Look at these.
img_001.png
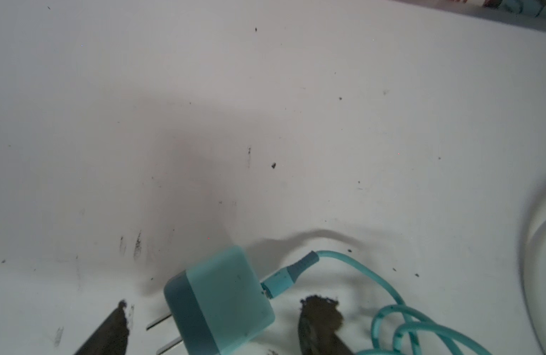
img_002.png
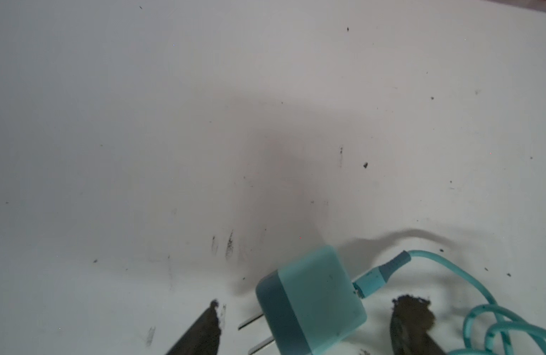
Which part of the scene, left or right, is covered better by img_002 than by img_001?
left

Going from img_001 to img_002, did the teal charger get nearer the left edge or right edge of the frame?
right edge

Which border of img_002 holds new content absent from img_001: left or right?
left

